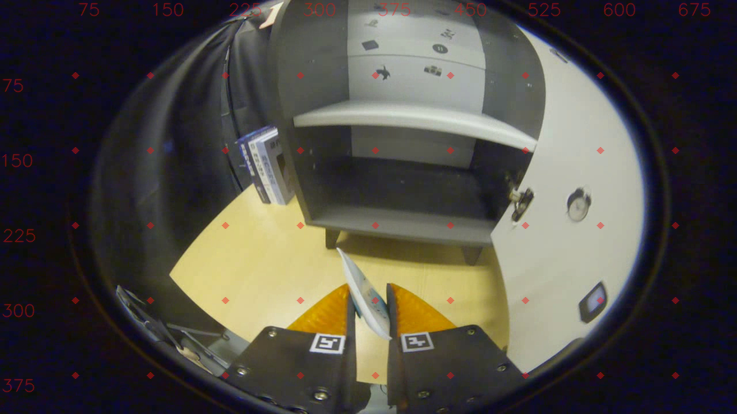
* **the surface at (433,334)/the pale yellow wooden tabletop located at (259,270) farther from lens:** pale yellow wooden tabletop located at (259,270)
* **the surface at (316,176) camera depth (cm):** 29.9
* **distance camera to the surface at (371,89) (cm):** 37.1
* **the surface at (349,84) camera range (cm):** 36.6
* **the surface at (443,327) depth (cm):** 7.8
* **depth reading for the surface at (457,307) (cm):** 28.7
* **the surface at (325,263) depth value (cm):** 37.0
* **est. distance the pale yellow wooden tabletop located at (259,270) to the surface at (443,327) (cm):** 39.9
